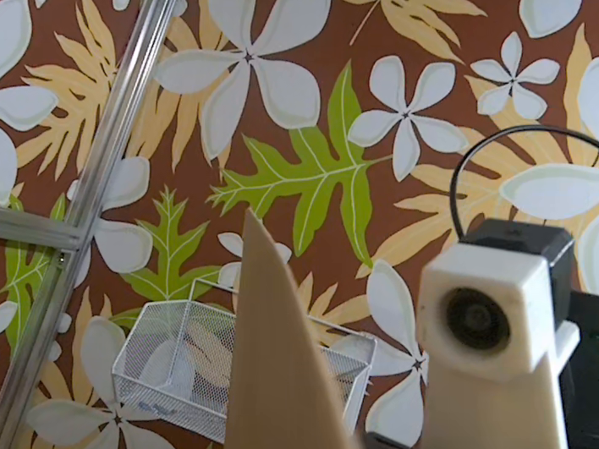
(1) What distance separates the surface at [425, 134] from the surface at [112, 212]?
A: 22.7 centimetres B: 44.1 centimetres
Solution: B
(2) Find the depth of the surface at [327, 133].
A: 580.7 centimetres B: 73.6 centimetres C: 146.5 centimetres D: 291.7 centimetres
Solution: B
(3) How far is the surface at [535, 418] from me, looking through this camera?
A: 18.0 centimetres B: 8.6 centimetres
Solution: A
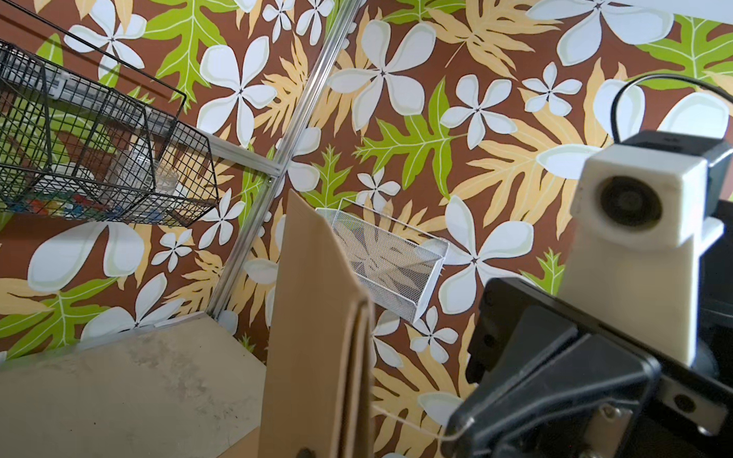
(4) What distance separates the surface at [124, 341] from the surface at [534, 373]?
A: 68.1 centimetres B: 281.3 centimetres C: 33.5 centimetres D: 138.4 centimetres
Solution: A
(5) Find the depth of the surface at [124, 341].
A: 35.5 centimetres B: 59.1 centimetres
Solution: B
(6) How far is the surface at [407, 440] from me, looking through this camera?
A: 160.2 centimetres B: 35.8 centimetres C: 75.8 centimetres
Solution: C
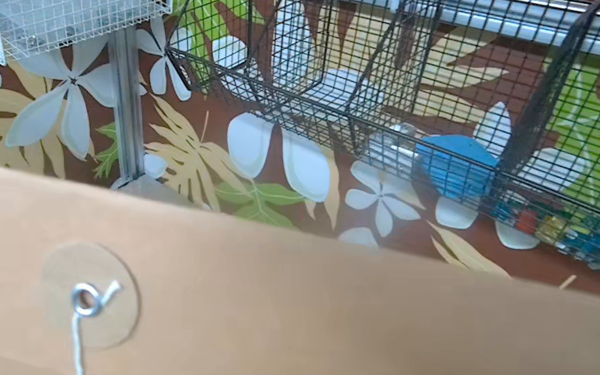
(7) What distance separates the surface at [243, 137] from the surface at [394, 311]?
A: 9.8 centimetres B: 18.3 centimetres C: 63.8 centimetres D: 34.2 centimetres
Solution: C
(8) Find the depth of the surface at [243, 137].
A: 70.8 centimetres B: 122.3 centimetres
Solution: A
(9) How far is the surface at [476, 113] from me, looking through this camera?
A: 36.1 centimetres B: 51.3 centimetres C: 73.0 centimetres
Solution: B
